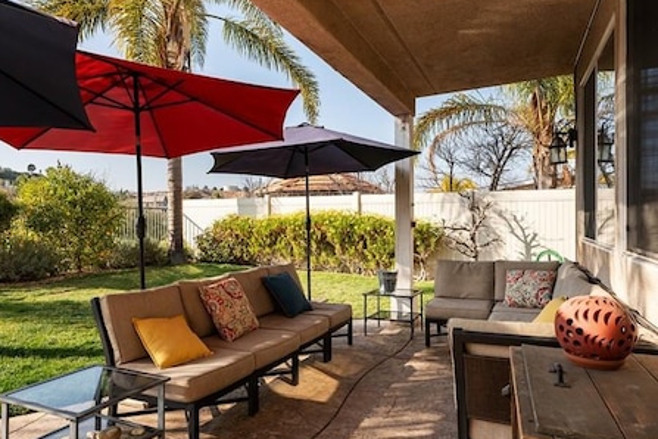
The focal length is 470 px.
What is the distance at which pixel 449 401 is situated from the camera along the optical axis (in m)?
3.69

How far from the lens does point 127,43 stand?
8.77m

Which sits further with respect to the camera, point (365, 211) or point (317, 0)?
point (365, 211)

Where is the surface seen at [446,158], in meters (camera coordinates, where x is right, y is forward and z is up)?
(3.11, 12.75, 1.62)

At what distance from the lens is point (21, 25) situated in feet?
6.24

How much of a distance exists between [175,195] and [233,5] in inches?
169

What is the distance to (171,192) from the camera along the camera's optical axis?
10.5 meters

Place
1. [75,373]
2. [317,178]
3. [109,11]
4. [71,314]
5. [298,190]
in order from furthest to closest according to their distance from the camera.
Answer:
1. [317,178]
2. [298,190]
3. [109,11]
4. [71,314]
5. [75,373]

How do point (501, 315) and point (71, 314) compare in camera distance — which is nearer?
point (501, 315)

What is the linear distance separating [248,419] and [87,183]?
24.6ft

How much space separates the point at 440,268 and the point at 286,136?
2.49m

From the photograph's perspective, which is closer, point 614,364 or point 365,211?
point 614,364

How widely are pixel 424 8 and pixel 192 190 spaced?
14.2 meters

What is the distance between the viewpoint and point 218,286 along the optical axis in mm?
4034

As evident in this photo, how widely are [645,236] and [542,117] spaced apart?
9.21m

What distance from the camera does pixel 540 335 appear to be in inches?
90.1

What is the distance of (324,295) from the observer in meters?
7.84

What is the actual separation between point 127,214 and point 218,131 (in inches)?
256

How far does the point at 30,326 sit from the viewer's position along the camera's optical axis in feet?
18.2

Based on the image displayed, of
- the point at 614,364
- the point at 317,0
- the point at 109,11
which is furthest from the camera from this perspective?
the point at 109,11

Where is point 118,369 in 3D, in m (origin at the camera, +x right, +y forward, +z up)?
(-1.36, 2.94, -0.96)

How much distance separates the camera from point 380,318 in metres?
6.48

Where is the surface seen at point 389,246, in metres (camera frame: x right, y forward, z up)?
(1.19, 9.49, -0.55)
